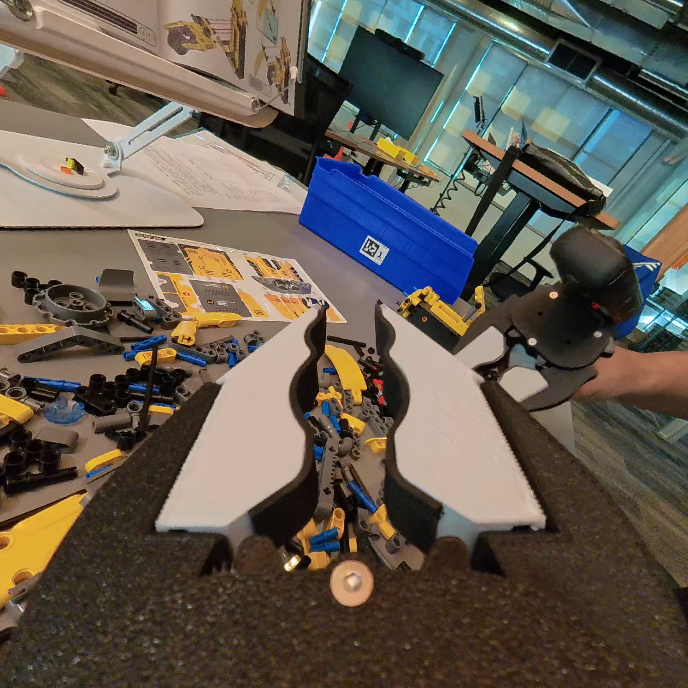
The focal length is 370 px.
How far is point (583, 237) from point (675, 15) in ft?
15.991

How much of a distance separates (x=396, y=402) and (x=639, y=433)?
389.6cm

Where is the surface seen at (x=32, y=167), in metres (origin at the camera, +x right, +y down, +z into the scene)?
(-0.270, -0.154, 0.330)

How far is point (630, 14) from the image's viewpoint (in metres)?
3.755

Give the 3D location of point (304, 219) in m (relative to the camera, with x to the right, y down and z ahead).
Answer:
(-0.062, -0.202, 0.602)

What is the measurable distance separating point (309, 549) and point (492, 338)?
0.207 m

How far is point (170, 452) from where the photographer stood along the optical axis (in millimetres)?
77

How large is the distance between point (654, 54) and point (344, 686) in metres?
5.839

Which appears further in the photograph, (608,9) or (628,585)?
(608,9)

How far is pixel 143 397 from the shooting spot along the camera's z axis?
214 mm

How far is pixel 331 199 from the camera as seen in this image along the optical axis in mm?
570

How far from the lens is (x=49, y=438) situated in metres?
0.172

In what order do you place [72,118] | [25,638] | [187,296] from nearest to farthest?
[25,638] → [187,296] → [72,118]

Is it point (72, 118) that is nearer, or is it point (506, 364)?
point (506, 364)

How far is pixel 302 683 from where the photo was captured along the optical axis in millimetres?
43

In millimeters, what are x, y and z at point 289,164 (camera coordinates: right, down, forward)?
(-321, -1075, 2231)

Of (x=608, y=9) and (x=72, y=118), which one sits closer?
(x=72, y=118)

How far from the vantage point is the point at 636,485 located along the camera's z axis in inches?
88.74

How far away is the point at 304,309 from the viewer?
395 millimetres

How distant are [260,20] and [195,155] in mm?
323

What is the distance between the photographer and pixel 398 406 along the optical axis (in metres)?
0.105

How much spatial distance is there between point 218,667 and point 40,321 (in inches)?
9.90

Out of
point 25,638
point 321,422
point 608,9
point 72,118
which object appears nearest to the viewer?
point 25,638
